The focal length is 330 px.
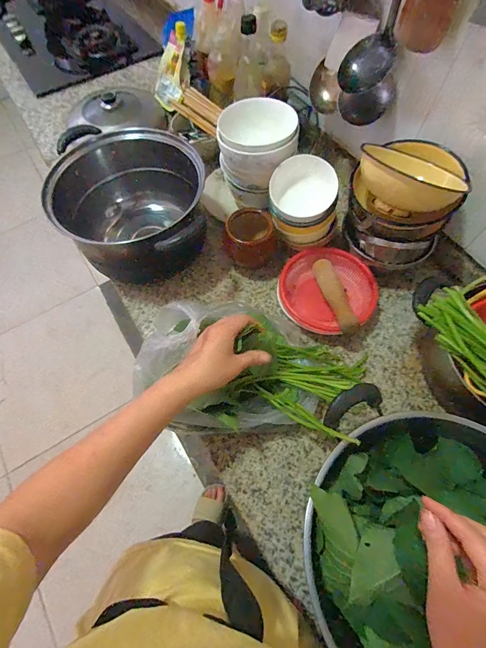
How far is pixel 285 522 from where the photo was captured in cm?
48.8

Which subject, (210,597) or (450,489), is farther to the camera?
(450,489)

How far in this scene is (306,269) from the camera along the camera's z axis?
653 mm

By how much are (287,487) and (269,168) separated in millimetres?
533

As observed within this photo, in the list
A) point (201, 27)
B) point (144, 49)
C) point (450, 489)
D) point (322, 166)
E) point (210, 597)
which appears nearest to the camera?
point (210, 597)

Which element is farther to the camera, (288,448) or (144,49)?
(144,49)

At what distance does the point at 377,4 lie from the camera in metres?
0.551

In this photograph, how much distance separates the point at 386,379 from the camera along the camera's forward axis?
58.4 centimetres

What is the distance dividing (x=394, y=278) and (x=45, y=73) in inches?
52.91

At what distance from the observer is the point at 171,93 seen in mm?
882

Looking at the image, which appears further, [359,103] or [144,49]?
[144,49]

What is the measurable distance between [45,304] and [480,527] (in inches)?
73.13

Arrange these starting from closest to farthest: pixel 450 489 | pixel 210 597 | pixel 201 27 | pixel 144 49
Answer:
pixel 210 597 → pixel 450 489 → pixel 201 27 → pixel 144 49

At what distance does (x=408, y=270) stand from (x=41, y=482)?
0.648 meters

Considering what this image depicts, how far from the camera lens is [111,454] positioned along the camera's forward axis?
1.091 feet

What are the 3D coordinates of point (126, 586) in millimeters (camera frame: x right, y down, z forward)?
(-133, 299, 374)

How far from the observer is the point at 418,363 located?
1.955ft

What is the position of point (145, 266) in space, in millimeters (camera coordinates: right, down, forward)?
(-193, -113, 650)

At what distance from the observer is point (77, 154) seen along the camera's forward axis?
59.8 cm

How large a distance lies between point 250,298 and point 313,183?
9.27 inches

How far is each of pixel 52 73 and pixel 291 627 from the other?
5.295ft

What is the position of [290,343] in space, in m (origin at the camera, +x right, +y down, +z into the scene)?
(0.081, 0.033, 0.567)

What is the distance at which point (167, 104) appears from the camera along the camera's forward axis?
90.5 centimetres
